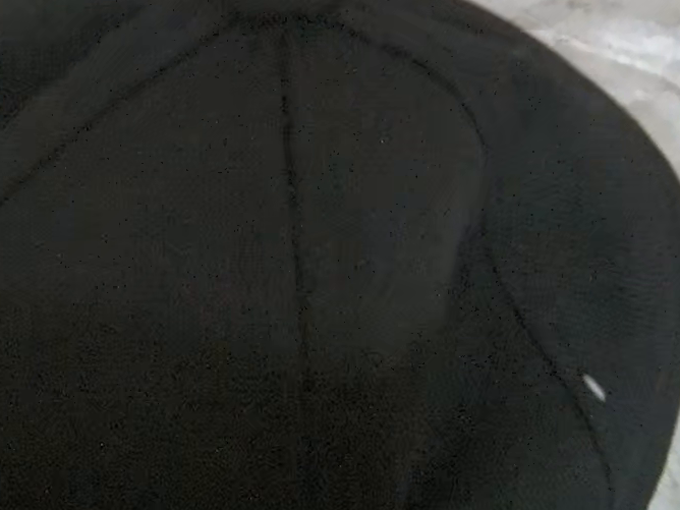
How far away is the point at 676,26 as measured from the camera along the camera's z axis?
0.728 feet

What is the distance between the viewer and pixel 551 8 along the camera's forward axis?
0.216 m

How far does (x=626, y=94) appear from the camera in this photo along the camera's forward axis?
0.212 metres

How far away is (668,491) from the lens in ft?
0.616
